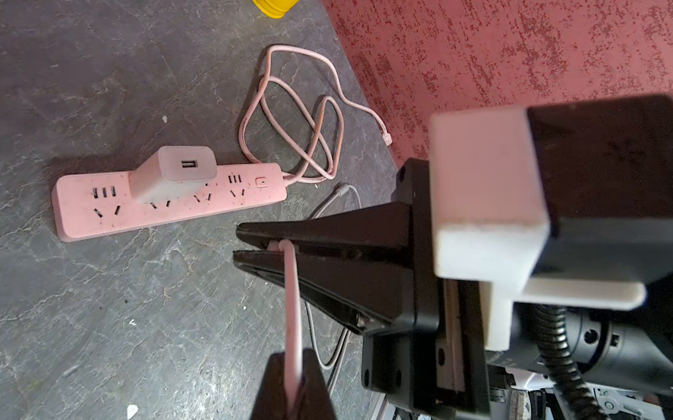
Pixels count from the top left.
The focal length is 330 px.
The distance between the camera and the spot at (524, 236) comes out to 7.1 cm.
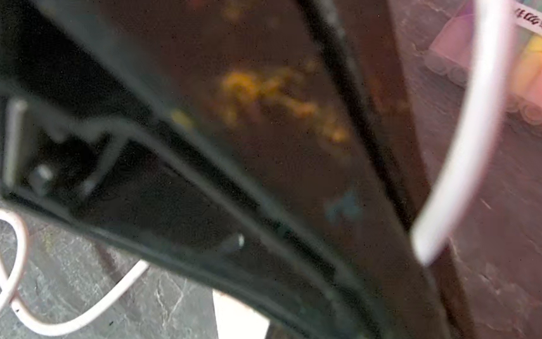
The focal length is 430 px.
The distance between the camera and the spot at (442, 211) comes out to 5.4 cm.
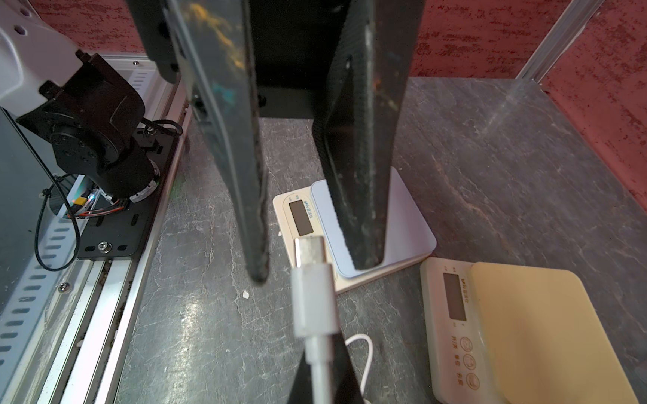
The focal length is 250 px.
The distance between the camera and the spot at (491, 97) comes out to 52.3 cm.
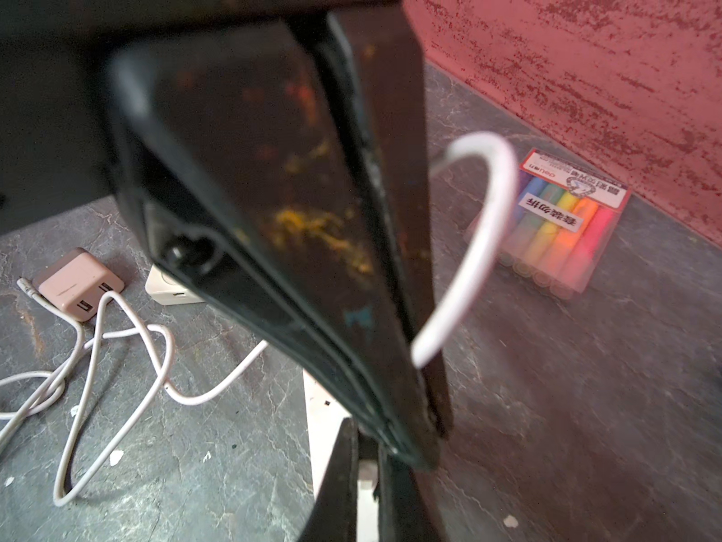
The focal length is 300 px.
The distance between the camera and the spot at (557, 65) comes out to 33.8 cm.
